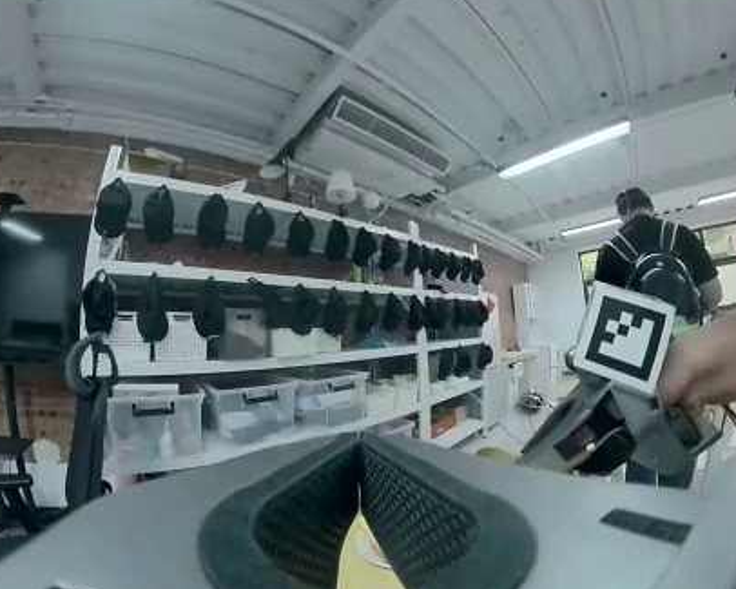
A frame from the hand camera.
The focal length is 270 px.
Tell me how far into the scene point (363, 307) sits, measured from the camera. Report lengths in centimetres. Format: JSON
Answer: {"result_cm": 166.5}
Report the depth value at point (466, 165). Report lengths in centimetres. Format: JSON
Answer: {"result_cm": 270.6}
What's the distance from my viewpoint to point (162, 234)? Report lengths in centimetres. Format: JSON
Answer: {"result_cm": 100.7}
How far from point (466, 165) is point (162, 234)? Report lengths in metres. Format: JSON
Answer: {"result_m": 2.823}
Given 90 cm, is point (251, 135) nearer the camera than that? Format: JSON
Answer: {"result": false}
